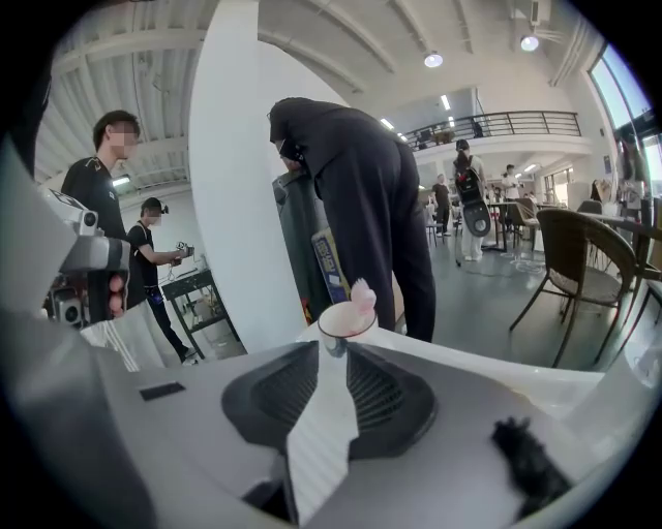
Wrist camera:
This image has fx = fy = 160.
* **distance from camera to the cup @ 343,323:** 19 cm
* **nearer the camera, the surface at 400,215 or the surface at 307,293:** the surface at 400,215
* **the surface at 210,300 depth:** 158 cm
